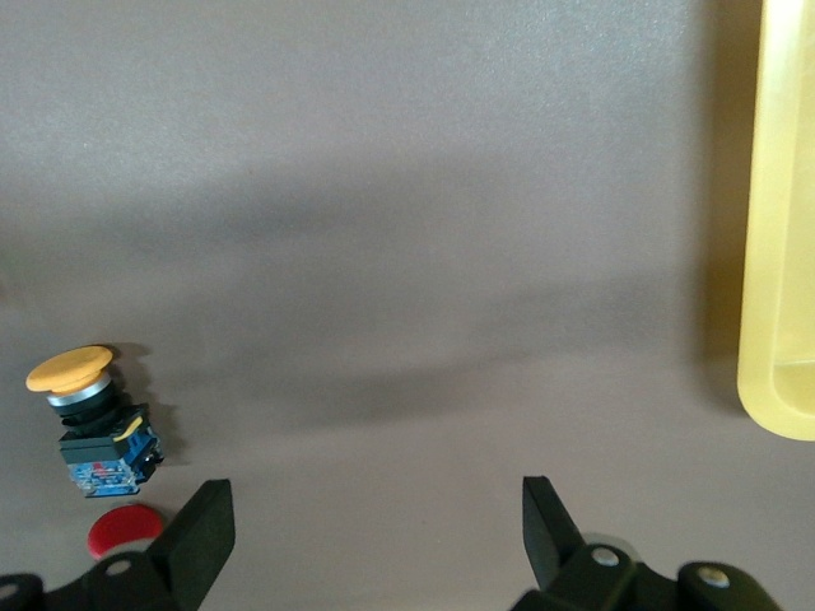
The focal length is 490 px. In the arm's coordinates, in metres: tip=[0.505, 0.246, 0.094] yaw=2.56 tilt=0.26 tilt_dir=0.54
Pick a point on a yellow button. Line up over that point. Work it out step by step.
Yellow button: pixel (71, 369)
Going straight down, the gripper lands at: (408, 359)
Gap right in the image ≈ -0.167 m
Gap up in the image ≈ 0.001 m
Image right, in the arm's axes = (cos(yaw), sin(yaw)) = (cos(2.56), sin(2.56)) = (-0.836, 0.549)
Image up, in the arm's axes = (-sin(yaw), cos(yaw)) = (-0.549, -0.836)
Move = gap right * image right + gap up * image up = -0.167 * (-0.836, 0.549) + 0.001 * (-0.549, -0.836) = (0.139, -0.093) m
Target = tip + move = (0.505, 0.246) + (0.139, -0.093) = (0.644, 0.153) m
Length of the move = sqrt(0.139^2 + (-0.093)^2) = 0.167 m
Lined up already (within 0.02 m)? 0.167 >= 0.02, so no
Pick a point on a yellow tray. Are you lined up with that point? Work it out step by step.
Yellow tray: pixel (779, 401)
Going straight down, the gripper lands at: (408, 359)
Gap right in the image ≈ 0.167 m
Gap up in the image ≈ -0.003 m
Image right, in the arm's axes = (cos(yaw), sin(yaw)) = (cos(2.56), sin(2.56)) = (-0.836, 0.549)
Image up, in the arm's axes = (-sin(yaw), cos(yaw)) = (-0.549, -0.836)
Move = gap right * image right + gap up * image up = 0.167 * (-0.836, 0.549) + (-0.003) * (-0.549, -0.836) = (-0.138, 0.094) m
Target = tip + move = (0.505, 0.246) + (-0.138, 0.094) = (0.367, 0.340) m
Length of the move = sqrt((-0.138)^2 + 0.094^2) = 0.167 m
Lined up (within 0.02 m)? 0.167 >= 0.02, so no
